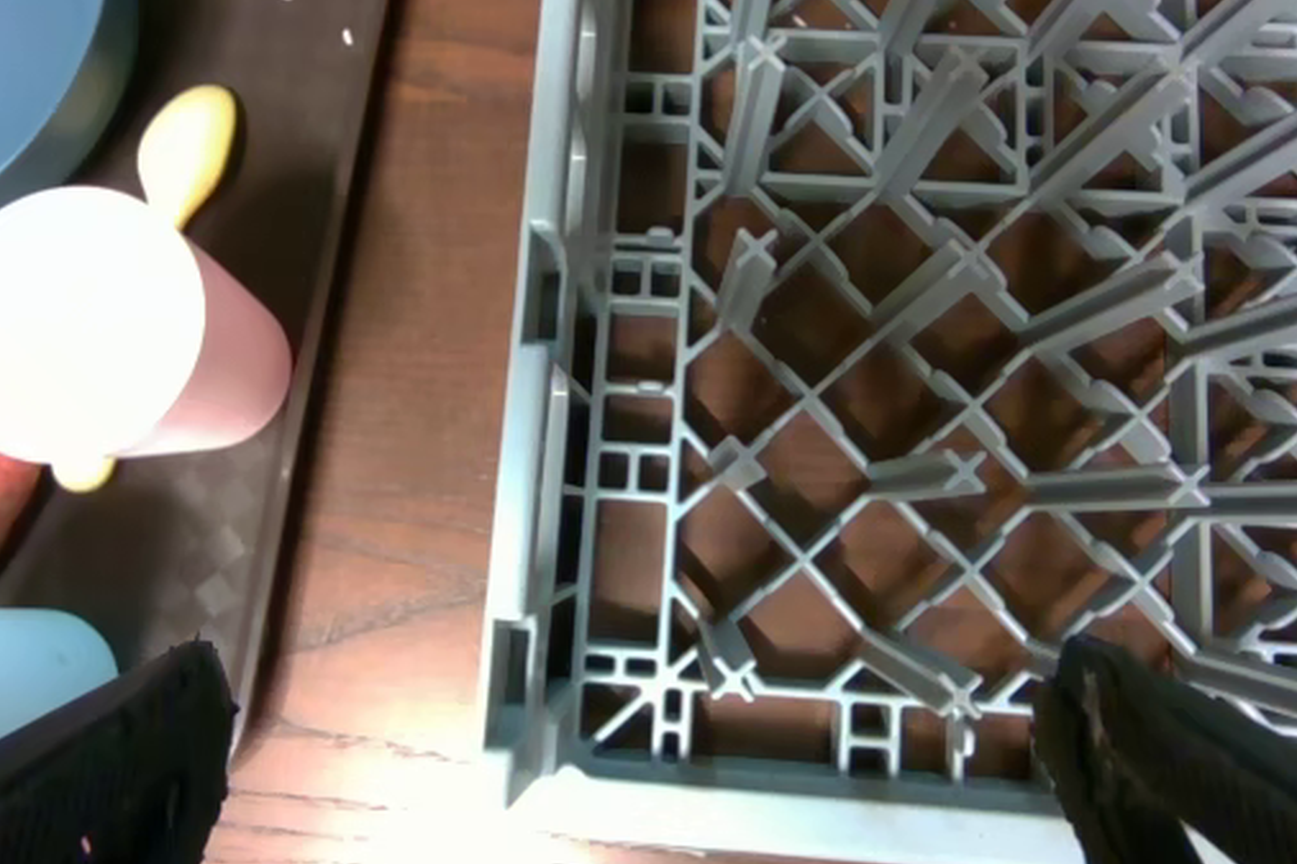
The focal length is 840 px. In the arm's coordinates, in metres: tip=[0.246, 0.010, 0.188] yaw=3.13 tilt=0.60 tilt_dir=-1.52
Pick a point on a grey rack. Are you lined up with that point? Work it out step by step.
Grey rack: at (1175, 42)
Where the gripper would land if lowered straight down: (650, 603)
Gap right in the picture ≈ 0.185 m
Gap up in the picture ≈ 0.193 m
Picture right, in the arm's axes = (cos(yaw), sin(yaw)) = (cos(3.13), sin(3.13)) = (-1.000, 0.012)
Picture up, in the arm's axes = (-sin(yaw), cos(yaw)) = (-0.012, -1.000)
Move = gap right × picture right + gap up × picture up = 0.185 × (-1.000, 0.012) + 0.193 × (-0.012, -1.000) = (-0.187, -0.191) m
New position = tip + move = (0.246, 0.010) + (-0.187, -0.191) = (0.059, -0.181) m
Distance to move = √((-0.187)² + (-0.191)²) = 0.267 m
Lined up (within 0.02 m)? 0.267 ≥ 0.02, so no
